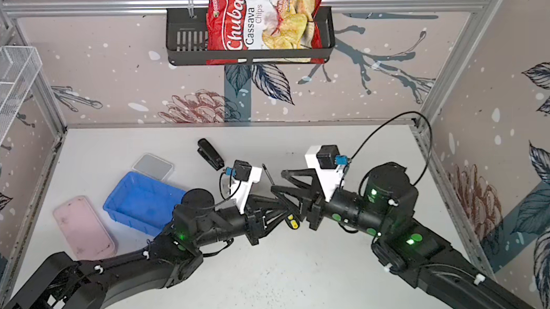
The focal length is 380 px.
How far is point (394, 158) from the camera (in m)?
1.17
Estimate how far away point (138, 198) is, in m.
1.06
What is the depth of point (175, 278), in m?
0.64
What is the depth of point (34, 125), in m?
1.14
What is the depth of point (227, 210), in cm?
70.8
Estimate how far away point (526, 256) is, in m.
0.86
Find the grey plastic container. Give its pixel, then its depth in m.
(152, 165), 1.112 m
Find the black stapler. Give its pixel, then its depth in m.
(215, 160), 1.107 m
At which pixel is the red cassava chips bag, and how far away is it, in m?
(238, 18), 0.890 m
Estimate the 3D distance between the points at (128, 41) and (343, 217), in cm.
75.6
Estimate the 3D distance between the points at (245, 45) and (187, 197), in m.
0.43
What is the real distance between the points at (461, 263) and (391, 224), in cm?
10.1
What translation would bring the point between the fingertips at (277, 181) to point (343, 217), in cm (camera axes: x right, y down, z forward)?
9.9, 5.5, -7.7
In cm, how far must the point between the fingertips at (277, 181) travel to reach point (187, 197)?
17.7
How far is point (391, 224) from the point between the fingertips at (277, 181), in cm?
21.5
